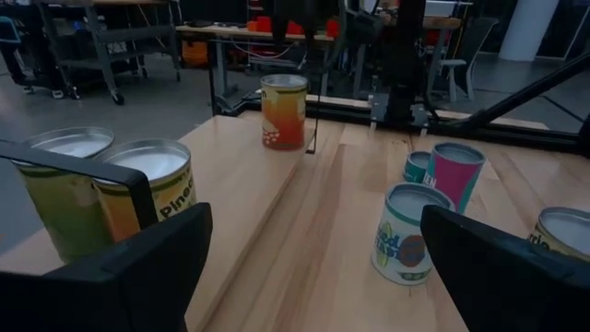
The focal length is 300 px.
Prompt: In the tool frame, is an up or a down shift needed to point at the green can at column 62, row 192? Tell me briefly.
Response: Move down.

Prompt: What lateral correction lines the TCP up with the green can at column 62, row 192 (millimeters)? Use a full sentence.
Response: The left/right displacement of the green can at column 62, row 192 relative to the tool tip is 181 millimeters to the left.

